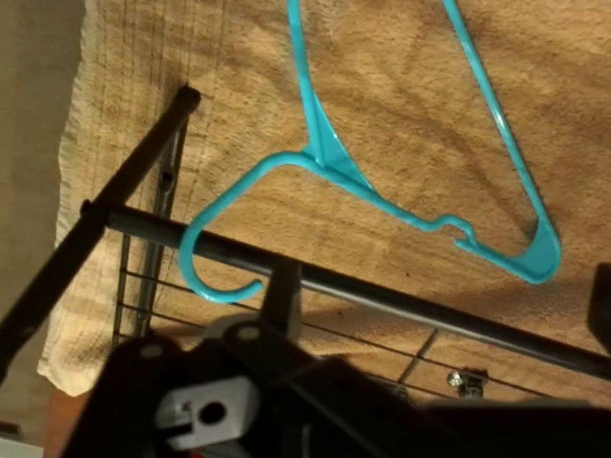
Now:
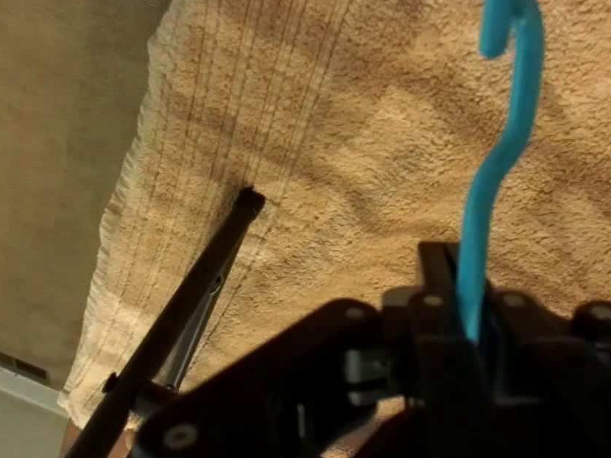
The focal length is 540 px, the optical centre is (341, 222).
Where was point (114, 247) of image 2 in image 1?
[74, 175]
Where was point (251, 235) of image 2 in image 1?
[193, 134]
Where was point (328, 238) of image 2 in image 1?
[258, 118]
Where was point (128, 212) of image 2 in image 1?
[82, 134]
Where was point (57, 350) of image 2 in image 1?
[26, 399]
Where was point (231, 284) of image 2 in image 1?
[184, 192]
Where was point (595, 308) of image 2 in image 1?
on the gripper
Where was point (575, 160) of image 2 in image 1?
[437, 2]
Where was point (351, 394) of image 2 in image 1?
on the gripper
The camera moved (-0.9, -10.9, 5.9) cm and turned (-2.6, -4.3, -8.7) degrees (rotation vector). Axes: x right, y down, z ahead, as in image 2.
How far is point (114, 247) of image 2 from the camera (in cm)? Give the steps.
In image 1: (74, 175)
Lens distortion: small
Corrected for the turn = (74, 175) rotated by (2.6, 4.3, 8.7) degrees = (133, 116)
Parallax in y = 116 - 247 = -131 px
Pixels from centre = 116 - 222 = -106 px
Depth = (focal length * move down - pixels from centre * move ahead) / parallax = (540 * (-10.9) - (-106) * 5.9) / (-131) = (-5886 - (-625.4)) / (-131) = -5260.6 / (-131) = 40.2 cm
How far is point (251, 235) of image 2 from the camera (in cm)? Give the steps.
In image 1: (193, 134)
Lens distortion: small
Corrected for the turn = (193, 134) rotated by (2.6, 4.3, 8.7) degrees = (251, 92)
Parallax in y = 92 - 235 = -143 px
Pixels from centre = 92 - 222 = -130 px
Depth = (focal length * move down - pixels from centre * move ahead) / parallax = (540 * (-10.9) - (-130) * 5.9) / (-143) = (-5886 - (-767)) / (-143) = -5119 / (-143) = 35.8 cm
